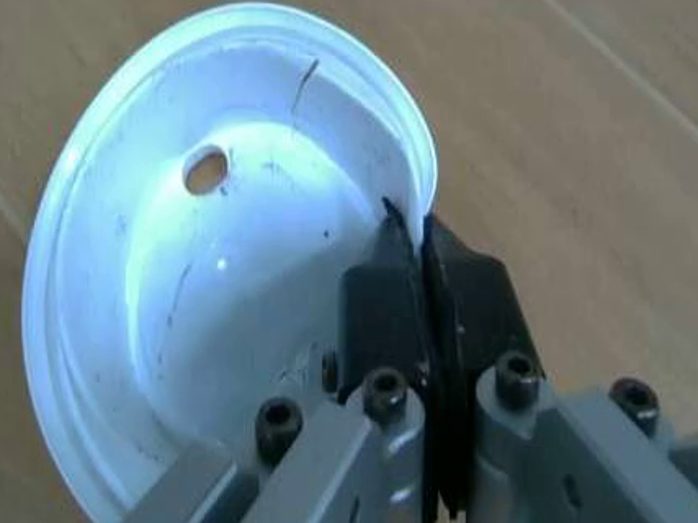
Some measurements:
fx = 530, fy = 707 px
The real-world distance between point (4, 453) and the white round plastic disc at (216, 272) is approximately 5.7 centimeters.
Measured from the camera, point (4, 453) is 12.1 centimeters away.
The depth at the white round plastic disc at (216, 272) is 14.1 centimeters.
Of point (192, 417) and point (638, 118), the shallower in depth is point (192, 417).
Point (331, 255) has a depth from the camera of 14.2 centimeters.
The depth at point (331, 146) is 14.6 centimeters.
